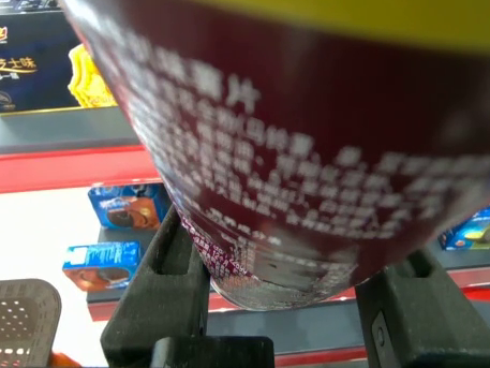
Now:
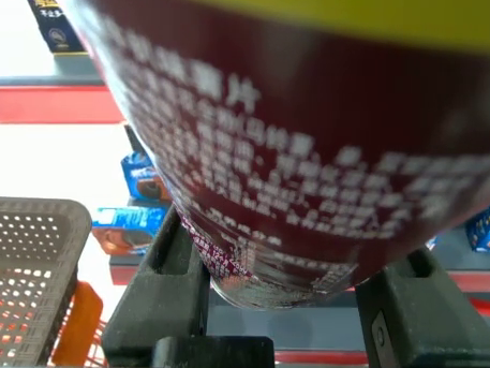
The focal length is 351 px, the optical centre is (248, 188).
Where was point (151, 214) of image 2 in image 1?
[125, 248]
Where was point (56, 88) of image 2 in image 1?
[4, 157]
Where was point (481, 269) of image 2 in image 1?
[452, 268]
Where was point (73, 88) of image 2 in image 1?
[23, 155]
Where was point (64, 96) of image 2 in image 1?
[17, 164]
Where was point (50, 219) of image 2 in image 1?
[16, 302]
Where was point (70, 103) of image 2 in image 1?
[23, 171]
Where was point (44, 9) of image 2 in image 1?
out of view
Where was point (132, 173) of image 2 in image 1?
[101, 204]
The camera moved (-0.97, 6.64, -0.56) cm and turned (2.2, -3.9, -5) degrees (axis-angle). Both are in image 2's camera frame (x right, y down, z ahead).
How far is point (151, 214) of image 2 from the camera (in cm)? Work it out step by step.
Match in image 1: (125, 248)
Lens distortion: small
Without the rotation = (125, 248) rotated by (-2.2, 3.9, 5) degrees = (145, 251)
Shift in y = 251 - 214 = 37 px
Pixels from centre = 251 - 188 = 63 px
Depth = (focal length × move down - pixels from centre × move ahead) / shift = (351 × 6.64 - 63 × (-0.56)) / 37 = (2330.64 - (-35.28)) / 37 = 2365.92 / 37 = 63.9 cm
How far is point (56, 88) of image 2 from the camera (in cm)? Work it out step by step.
Match in image 1: (4, 157)
Lens distortion: small
Without the rotation = (4, 157) rotated by (-2.2, 3.9, 5) degrees = (41, 152)
Shift in y = 152 - 88 = 64 px
Pixels from centre = 152 - 188 = -36 px
Depth = (focal length × move down - pixels from centre × move ahead) / shift = (351 × 6.64 - (-36) × (-0.56)) / 64 = (2330.64 - 20.16) / 64 = 2310.48 / 64 = 36.1 cm
